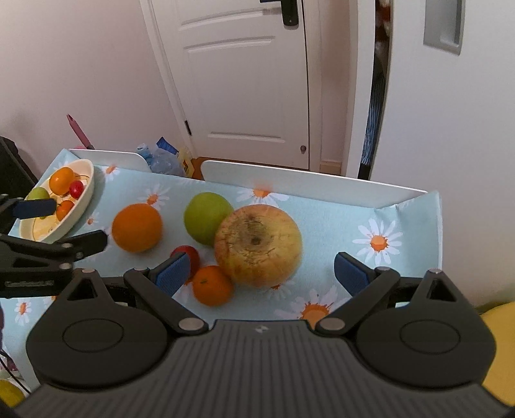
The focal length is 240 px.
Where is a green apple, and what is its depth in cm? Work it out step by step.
Position in the image: (206, 211)
Edges: (193, 238), (218, 194)
Size in the image = √((218 − 193)² + (238 − 194)²) = 51 px
Real size ≈ 5.0 cm
Depth = focal length × real size / size in the image = 240 × 5.0 / 51 = 23.5 cm
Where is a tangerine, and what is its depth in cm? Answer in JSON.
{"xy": [136, 230], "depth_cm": 22.6}
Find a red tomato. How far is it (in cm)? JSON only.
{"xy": [195, 260], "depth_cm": 22.0}
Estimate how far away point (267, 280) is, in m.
0.177
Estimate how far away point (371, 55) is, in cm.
19.5
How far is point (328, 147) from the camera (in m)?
1.235
